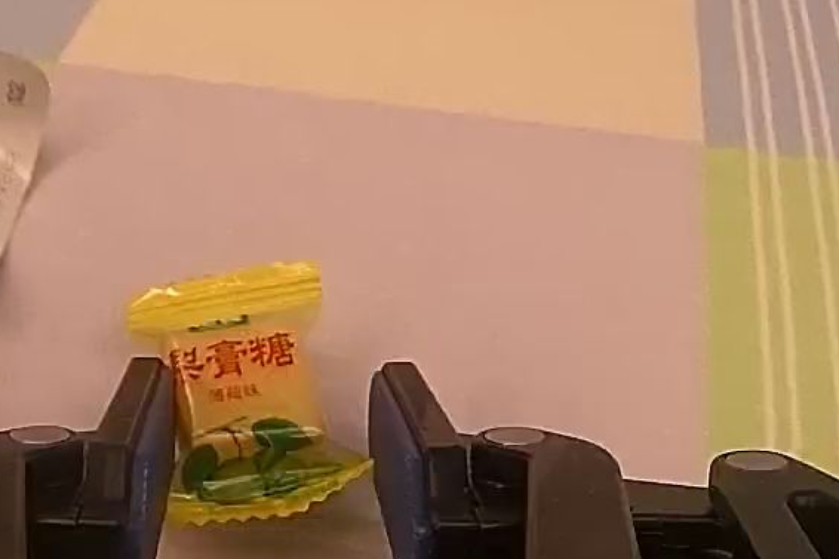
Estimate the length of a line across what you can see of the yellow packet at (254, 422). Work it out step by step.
Physical size ≈ 3.6 cm
Endpoints: (223, 274), (275, 516)
Size in pixels = sqrt((275 - 223)^2 + (516 - 274)^2) = 248 px
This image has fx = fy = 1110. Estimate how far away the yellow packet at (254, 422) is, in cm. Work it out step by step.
Depth = focal length * physical size / size in pixels = 1110 * 3.6 / 248 = 16.1 cm
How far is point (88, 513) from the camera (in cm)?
9.1
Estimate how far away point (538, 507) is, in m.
0.083
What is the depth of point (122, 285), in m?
0.208
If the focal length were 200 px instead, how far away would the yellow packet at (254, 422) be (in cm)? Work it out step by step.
Depth = focal length * physical size / size in pixels = 200 * 3.6 / 248 = 2.9 cm
